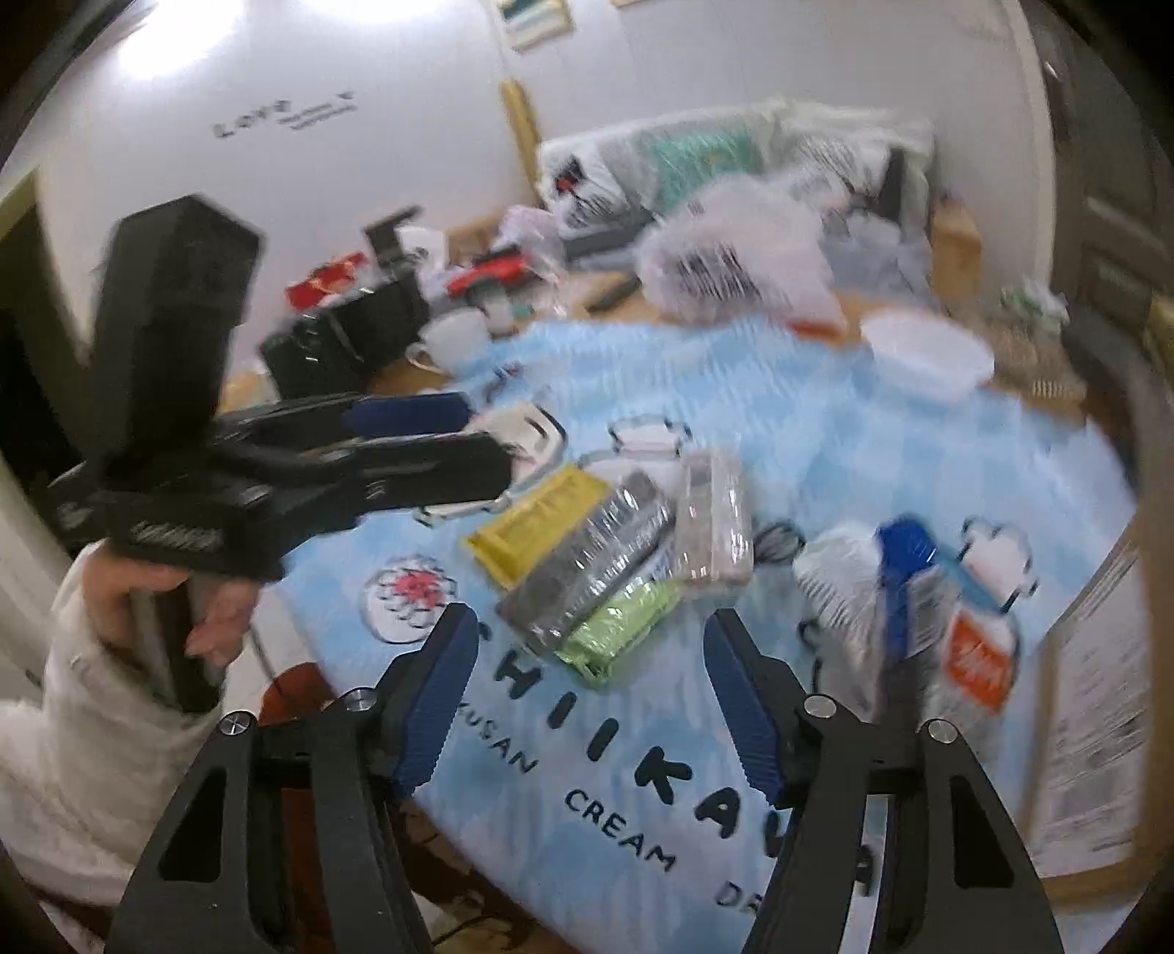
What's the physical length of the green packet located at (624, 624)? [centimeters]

6.7 centimeters

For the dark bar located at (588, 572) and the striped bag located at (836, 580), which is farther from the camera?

the dark bar

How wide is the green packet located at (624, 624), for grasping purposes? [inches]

1.0 inches

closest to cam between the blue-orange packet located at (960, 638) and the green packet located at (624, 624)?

the blue-orange packet

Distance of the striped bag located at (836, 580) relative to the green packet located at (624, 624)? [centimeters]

10.5 centimeters

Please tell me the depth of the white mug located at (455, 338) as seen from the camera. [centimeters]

49.6 centimeters

